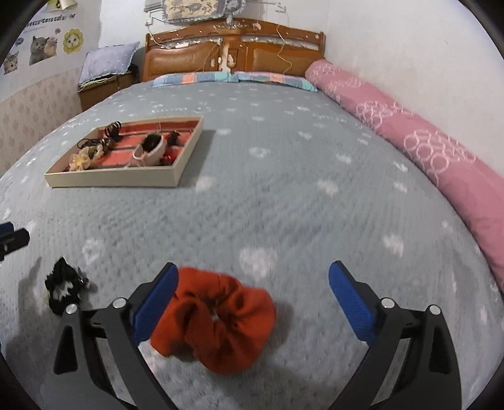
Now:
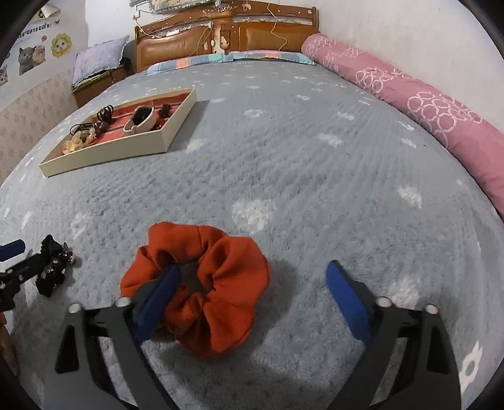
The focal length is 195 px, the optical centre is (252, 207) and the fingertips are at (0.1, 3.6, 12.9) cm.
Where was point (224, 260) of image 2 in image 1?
[244, 305]
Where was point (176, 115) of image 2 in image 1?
[186, 150]
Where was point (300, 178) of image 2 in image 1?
[298, 228]
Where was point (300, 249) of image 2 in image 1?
[295, 294]
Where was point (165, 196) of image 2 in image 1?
[178, 236]
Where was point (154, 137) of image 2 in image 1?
[165, 174]
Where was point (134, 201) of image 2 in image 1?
[147, 236]
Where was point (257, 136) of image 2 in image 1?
[261, 180]
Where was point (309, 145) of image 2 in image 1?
[308, 193]
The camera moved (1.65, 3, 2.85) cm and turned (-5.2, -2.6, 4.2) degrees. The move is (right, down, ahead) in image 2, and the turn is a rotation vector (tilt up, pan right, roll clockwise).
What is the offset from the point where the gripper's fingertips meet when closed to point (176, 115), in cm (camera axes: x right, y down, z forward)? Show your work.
Match in image 1: (186, 150)
Lens distortion: too large to triangulate
Depth by eye ≈ 26.6 cm
Right of the camera ≈ -12.1 cm
Down from the camera ≈ -14.4 cm
Offset = (right, down, depth) − fingertips = (-12.1, -14.4, 26.6) − (0.1, 3.6, 12.9) = (-12.2, -18.0, 13.7) cm
If I closed now, would that point be between the fingertips? no
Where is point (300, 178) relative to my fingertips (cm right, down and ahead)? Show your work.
Match in image 1: (298, 228)
Lens distortion: small
Without the rotation = (298, 228) rotated by (5.2, 2.6, -4.2) degrees = (308, 207)
Shift in y = 207 − 178 = 29 px
Pixels from centre = 207 − 207 = 0 px
Depth = (focal length × move down − pixels from centre × move ahead) / shift = (195 × 3 − 0 × 2.85) / 29 = (585 − 0) / 29 = 585 / 29 = 20.2 cm
Right of the camera = (x − centre x) × depth / focal length = (300 − 252) × 20.2 / 195 = 5.0 cm
Down from the camera = (y − centre y) × depth / focal length = (178 − 207) × 20.2 / 195 = -3.0 cm
Offset = (right, down, depth) − fingertips = (5.0, -3.0, 20.2) − (0.1, 3.6, 12.9) = (4.9, -6.6, 7.3) cm
If I closed now, would that point be between the fingertips? no
